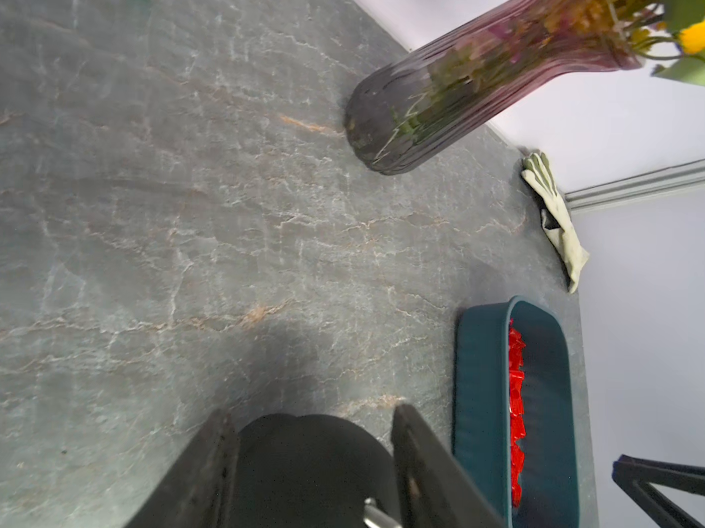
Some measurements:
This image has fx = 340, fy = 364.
Query: Break down the path from the hand to the vase seen at (552, 33) into its three gripper-frame parts.
Result: 16.1 cm right; 10.0 cm up; 19.3 cm forward.
